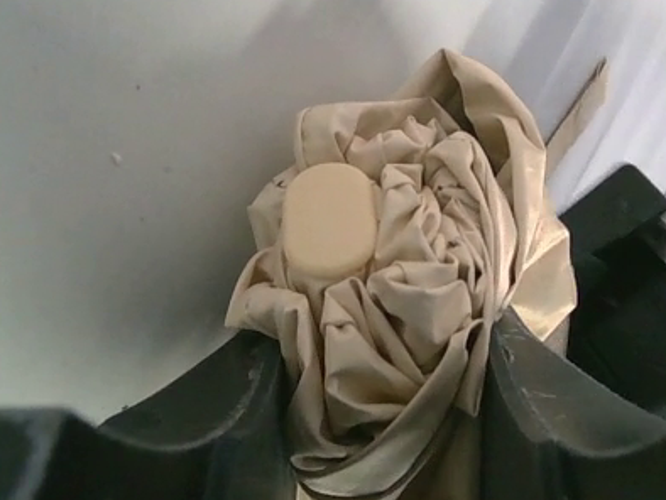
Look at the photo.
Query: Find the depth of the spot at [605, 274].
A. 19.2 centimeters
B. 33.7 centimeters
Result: A. 19.2 centimeters
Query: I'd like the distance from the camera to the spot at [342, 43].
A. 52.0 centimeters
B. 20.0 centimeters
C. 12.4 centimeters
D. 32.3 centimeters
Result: C. 12.4 centimeters
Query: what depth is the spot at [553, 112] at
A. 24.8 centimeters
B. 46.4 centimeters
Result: A. 24.8 centimeters
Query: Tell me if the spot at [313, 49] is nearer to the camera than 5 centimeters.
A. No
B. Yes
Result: A. No
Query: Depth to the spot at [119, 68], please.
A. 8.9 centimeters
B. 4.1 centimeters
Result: A. 8.9 centimeters
